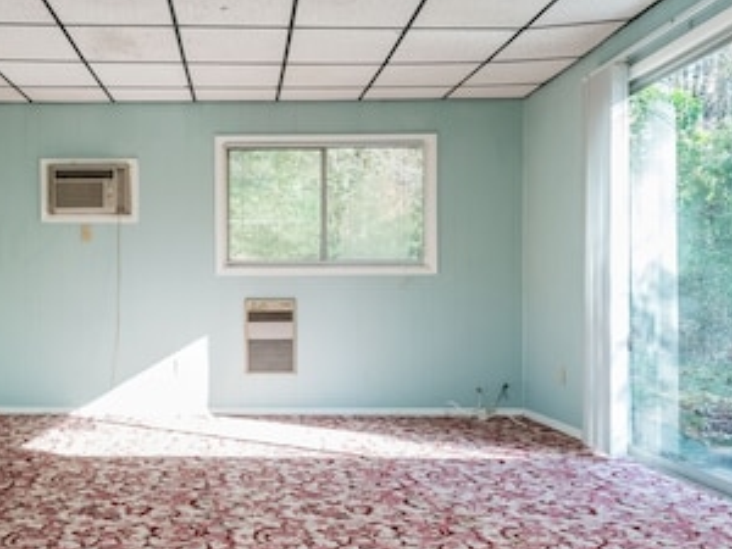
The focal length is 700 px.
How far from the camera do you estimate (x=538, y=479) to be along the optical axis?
13.3ft

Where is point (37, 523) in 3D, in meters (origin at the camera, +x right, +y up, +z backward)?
(-1.45, -1.10, -2.82)

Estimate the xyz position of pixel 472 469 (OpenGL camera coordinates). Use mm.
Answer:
(593, -1156, -4210)

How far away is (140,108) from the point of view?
595 cm

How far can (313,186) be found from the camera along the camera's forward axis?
626cm

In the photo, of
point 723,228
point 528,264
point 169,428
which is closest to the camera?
point 723,228

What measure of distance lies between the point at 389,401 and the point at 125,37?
3.63 meters

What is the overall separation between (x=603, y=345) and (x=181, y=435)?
116 inches

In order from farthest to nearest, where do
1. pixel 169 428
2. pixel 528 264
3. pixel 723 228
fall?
pixel 528 264, pixel 169 428, pixel 723 228

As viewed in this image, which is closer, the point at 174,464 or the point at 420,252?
the point at 174,464

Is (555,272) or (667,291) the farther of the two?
(555,272)

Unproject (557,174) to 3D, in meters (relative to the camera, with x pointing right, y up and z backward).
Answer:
(1.41, 0.75, -5.83)

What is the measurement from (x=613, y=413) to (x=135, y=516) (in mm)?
3114

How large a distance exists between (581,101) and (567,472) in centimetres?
264

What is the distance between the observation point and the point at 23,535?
2652mm

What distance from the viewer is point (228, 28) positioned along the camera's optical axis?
14.6 feet

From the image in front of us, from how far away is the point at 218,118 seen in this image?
19.8 feet

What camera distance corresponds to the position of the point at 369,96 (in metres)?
6.14

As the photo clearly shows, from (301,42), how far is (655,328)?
113 inches

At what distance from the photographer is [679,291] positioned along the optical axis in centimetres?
437

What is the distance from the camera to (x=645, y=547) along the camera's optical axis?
299 cm

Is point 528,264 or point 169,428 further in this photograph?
point 528,264

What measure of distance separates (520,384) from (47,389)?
163 inches
